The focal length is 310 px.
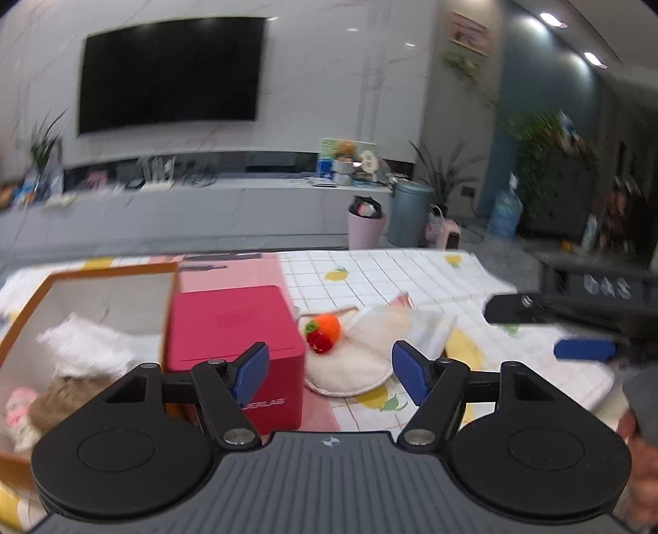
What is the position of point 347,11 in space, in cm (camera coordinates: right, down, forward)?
(10.7, -165.4, 140.2)

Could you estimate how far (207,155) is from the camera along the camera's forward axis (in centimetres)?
165.8

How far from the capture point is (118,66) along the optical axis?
1.11m

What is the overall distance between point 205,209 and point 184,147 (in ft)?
1.46

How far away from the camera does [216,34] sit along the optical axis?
1223 millimetres

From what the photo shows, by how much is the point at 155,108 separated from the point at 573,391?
2.02 meters

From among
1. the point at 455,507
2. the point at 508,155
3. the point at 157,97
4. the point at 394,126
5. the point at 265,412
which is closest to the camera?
the point at 455,507

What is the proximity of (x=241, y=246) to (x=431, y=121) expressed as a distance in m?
1.58

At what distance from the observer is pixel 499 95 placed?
1934 mm

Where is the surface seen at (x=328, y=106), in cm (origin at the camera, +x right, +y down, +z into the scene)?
(-0.9, -104.4, 171.7)

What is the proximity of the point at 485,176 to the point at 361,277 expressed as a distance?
227.2 centimetres

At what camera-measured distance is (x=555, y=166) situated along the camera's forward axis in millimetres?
2142

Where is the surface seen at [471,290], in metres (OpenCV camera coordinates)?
(0.296, 0.034, 0.599)

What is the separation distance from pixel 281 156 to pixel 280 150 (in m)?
0.04

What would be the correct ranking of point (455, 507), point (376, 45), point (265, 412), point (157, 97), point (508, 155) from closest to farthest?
point (455, 507) < point (265, 412) < point (157, 97) < point (376, 45) < point (508, 155)

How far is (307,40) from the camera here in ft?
4.78

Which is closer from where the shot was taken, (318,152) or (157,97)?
(157,97)

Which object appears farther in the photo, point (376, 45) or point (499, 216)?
point (499, 216)

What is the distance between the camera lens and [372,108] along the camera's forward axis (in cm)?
179.8

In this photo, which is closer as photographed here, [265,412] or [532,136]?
[265,412]

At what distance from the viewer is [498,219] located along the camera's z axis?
2.33 m

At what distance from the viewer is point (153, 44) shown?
1.13 m

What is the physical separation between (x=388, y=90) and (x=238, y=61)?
0.98 meters
